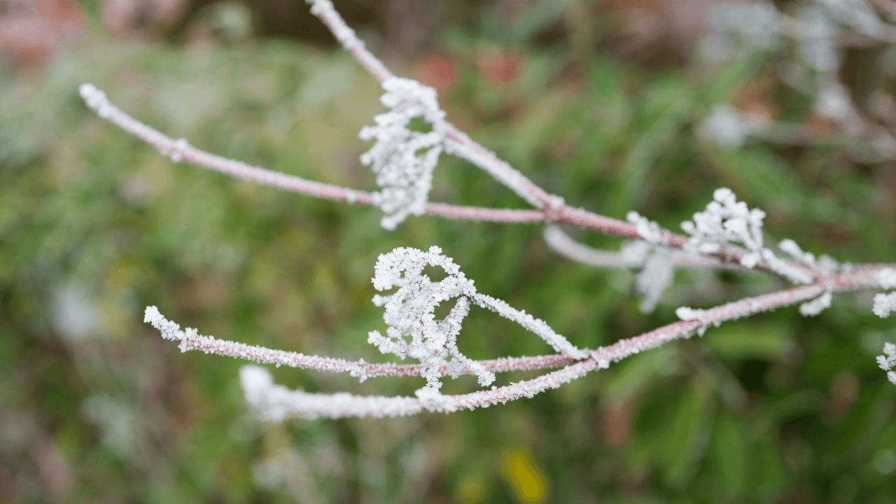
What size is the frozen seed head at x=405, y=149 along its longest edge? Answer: about 2.5 centimetres
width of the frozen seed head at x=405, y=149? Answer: about 1.4 centimetres
